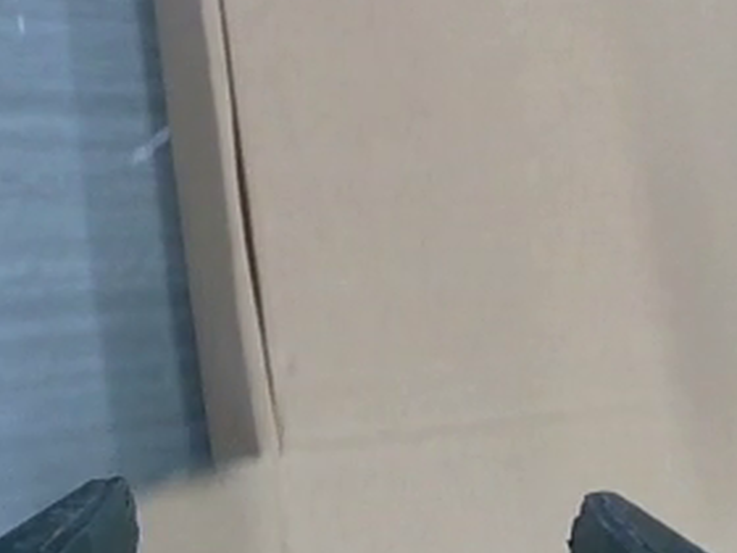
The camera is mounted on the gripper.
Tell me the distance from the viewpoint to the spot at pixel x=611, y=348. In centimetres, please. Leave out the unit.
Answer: 31.6
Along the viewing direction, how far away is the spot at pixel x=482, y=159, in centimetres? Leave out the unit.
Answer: 31.7
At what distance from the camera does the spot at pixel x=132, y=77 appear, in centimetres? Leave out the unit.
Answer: 34.9
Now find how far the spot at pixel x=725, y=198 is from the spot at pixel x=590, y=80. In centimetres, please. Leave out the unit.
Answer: 6.1
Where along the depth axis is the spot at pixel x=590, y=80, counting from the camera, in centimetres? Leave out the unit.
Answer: 34.0
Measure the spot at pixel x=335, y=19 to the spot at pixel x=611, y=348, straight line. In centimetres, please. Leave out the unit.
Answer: 12.8
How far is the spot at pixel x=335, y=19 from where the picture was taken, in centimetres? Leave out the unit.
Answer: 31.0
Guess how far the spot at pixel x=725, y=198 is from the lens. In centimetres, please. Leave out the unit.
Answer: 34.9
